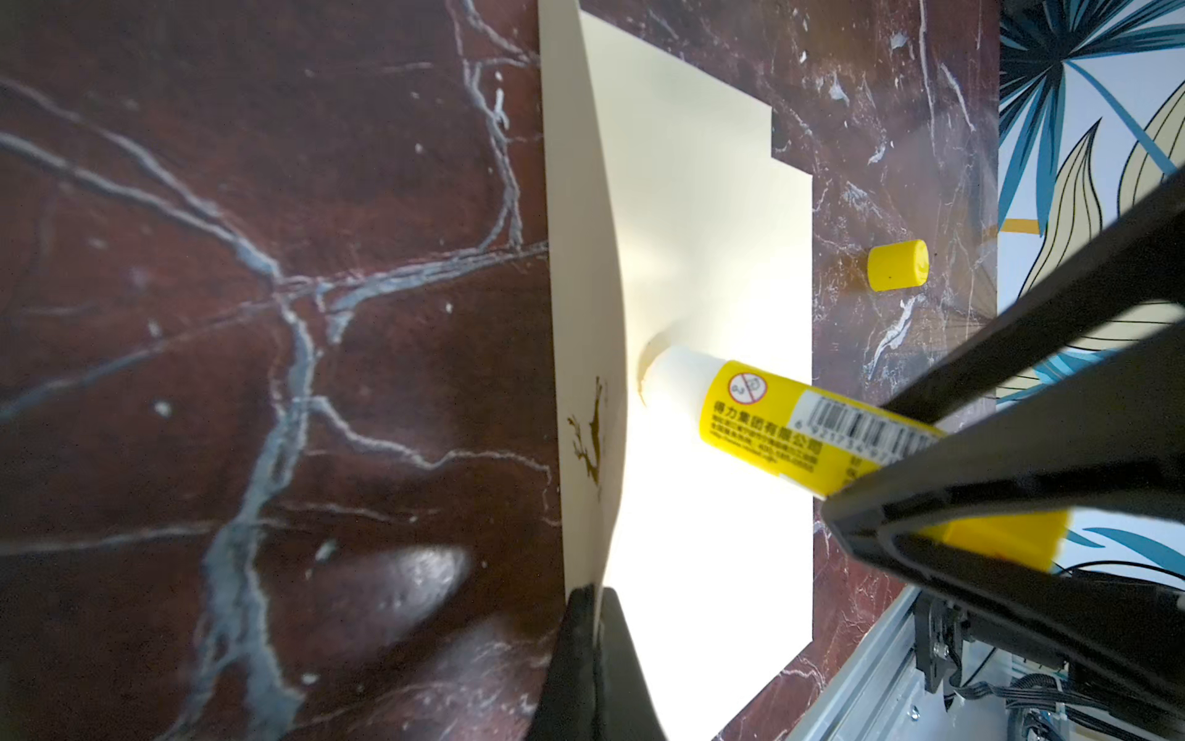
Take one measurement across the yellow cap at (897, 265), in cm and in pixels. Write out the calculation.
Physical size ≈ 2.5 cm
Opposite edges: (895, 243), (901, 288)
Size in the image = √((901 - 895)² + (288 - 243)²) = 45 px
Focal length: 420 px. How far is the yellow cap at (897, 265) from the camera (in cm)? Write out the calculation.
Distance = focal length × physical size / size in the image = 420 × 2.5 / 45 = 23.3 cm
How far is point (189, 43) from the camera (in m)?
0.07
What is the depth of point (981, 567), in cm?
7.9
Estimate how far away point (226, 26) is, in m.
0.07
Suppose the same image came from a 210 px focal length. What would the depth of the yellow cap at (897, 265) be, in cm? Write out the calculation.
Distance = focal length × physical size / size in the image = 210 × 2.5 / 45 = 11.7 cm
